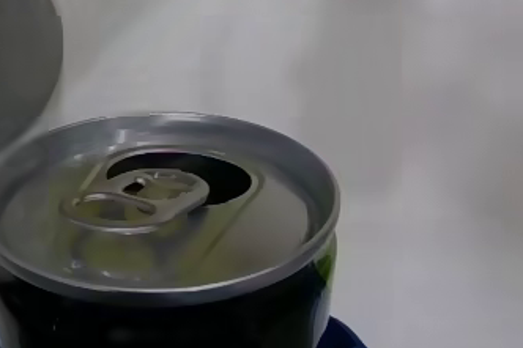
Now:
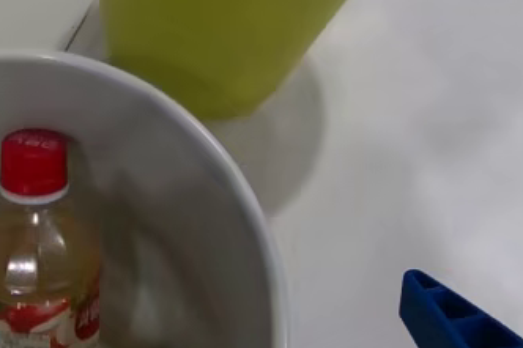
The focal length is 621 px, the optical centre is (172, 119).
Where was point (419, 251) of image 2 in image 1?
out of view
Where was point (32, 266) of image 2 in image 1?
out of view
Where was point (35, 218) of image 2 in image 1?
out of view
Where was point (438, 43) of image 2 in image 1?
out of view
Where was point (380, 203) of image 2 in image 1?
out of view
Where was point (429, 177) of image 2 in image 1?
out of view
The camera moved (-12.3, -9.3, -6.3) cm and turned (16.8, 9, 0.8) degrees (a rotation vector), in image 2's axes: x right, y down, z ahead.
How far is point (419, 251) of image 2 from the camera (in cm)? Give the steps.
In image 1: out of view, so can't triangulate
Depth ≈ 46.8 cm
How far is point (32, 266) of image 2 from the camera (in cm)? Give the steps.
In image 1: out of view, so can't triangulate
Depth ≈ 29.2 cm
